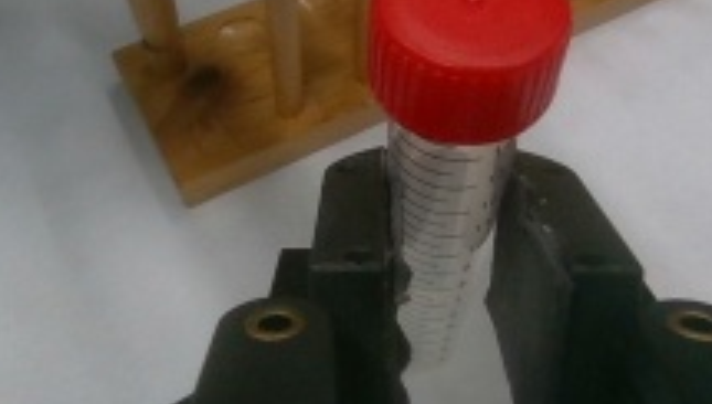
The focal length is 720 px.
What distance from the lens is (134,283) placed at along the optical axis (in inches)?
9.00

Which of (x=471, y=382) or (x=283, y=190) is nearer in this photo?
(x=471, y=382)

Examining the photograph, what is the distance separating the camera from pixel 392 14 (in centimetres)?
5.8

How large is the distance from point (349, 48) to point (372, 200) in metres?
0.188

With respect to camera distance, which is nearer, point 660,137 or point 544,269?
point 544,269

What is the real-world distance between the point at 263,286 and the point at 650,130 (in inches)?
5.94

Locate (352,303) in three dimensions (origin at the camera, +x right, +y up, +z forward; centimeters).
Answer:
(0.0, -1.0, 7.3)

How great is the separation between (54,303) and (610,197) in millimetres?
184

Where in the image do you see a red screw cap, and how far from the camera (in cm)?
(468, 48), 5.6 cm

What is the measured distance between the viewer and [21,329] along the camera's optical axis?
221 mm

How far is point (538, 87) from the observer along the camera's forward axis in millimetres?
59

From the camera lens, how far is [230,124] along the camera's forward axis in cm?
24.3

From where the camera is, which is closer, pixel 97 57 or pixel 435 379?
pixel 435 379

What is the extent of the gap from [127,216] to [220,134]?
0.041 metres

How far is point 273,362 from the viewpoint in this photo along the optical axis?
62 mm

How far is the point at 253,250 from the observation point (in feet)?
0.770

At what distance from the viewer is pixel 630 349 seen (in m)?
0.073

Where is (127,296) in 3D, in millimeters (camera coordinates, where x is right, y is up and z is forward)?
(-71, -29, 226)
